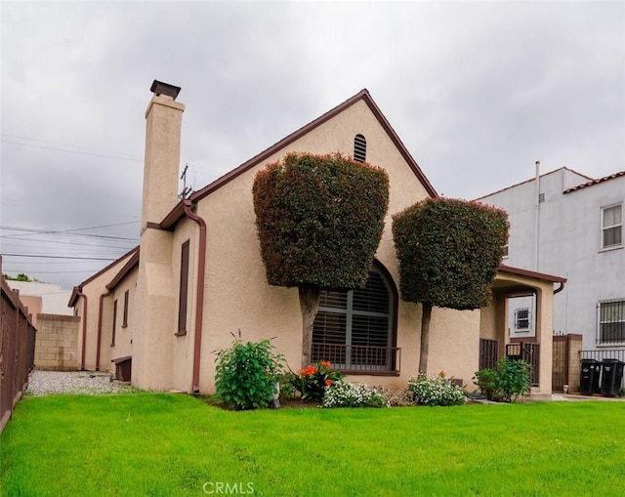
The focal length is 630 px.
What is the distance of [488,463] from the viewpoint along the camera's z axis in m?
6.76

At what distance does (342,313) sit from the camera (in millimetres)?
13703

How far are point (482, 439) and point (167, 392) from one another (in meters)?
6.49

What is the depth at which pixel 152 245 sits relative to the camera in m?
13.7

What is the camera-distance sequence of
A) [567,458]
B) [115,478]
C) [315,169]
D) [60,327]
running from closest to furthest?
1. [115,478]
2. [567,458]
3. [315,169]
4. [60,327]

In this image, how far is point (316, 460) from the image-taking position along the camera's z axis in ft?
21.6

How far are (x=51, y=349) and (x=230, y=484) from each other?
16611mm

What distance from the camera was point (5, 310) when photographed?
6809 millimetres

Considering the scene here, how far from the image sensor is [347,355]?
44.5ft

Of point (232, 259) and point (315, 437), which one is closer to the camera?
point (315, 437)

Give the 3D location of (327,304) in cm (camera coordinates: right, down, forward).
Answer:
(32, 119, 1352)

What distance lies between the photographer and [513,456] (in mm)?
7164

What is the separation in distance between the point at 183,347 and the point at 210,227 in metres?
2.42

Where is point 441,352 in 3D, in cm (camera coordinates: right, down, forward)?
(297, 240, 1451)

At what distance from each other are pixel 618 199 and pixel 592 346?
4753 mm

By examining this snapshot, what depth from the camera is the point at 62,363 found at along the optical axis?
20344 millimetres

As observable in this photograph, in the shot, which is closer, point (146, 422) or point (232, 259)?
point (146, 422)

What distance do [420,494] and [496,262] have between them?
8.21 m

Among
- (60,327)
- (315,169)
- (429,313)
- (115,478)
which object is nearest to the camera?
(115,478)

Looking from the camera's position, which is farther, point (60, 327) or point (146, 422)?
point (60, 327)

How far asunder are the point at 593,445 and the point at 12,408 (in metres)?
7.61

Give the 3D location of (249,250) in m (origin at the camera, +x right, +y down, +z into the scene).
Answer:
(-1.24, 0.04, 12.44)

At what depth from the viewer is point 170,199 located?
13672 millimetres
